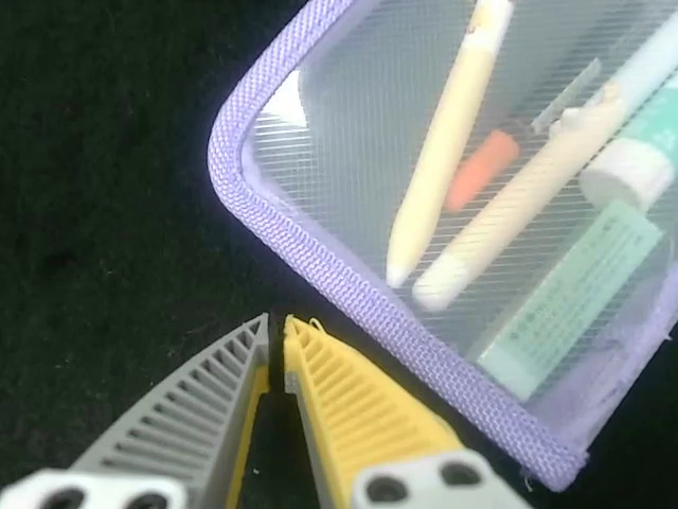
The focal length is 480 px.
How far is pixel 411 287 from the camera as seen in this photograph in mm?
147

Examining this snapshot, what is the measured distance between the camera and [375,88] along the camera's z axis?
0.505ft

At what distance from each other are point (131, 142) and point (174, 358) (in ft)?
0.229

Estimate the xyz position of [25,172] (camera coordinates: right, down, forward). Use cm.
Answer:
(-9.5, -2.4, 15.3)

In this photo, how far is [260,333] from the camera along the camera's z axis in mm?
125

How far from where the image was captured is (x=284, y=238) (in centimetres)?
14.6

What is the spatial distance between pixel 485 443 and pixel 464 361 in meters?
0.026

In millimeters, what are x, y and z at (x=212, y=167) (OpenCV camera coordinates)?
(-36, -25, 151)

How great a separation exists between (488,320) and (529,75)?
7.9cm

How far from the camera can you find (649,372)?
147 mm

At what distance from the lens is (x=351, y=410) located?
0.097 meters

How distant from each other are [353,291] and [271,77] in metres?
0.072

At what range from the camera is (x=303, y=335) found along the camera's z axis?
126 mm

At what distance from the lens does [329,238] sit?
14.8 centimetres

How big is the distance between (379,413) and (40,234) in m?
0.120

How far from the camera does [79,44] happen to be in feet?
0.520

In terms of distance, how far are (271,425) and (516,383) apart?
0.074 metres

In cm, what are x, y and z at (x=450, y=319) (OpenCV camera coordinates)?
(3.7, 2.2, 14.5)
